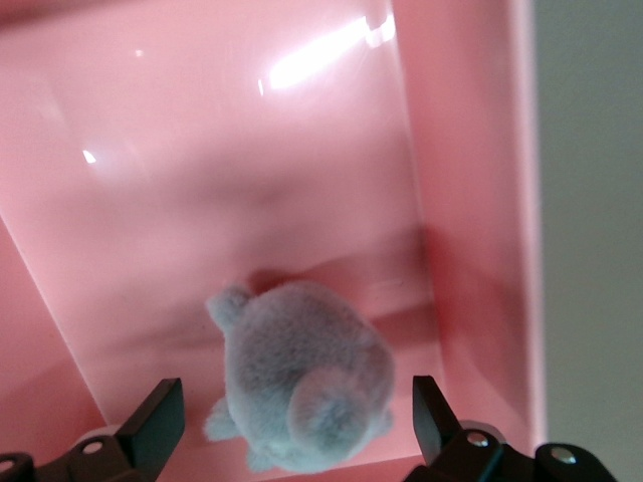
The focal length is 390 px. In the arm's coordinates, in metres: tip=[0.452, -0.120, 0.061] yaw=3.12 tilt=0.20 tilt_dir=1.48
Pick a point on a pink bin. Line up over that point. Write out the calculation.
Pink bin: pixel (201, 181)
Going straight down, the gripper lands at: (298, 384)
Gap right in the image ≈ -0.051 m
Gap up in the image ≈ 0.077 m
Image right, in the arm's axes = (cos(yaw), sin(yaw)) = (cos(3.12), sin(3.12)) = (-1.000, 0.022)
Image up, in the arm's axes = (-sin(yaw), cos(yaw)) = (-0.022, -1.000)
Move = gap right × image right + gap up × image up = -0.051 × (-1.000, 0.022) + 0.077 × (-0.022, -1.000) = (0.049, -0.078) m
Goal = tip + move = (0.452, -0.120) + (0.049, -0.078) = (0.501, -0.198) m
Distance to move = √(0.049² + (-0.078)²) = 0.092 m
Already lined up (within 0.02 m)? 0.092 ≥ 0.02, so no
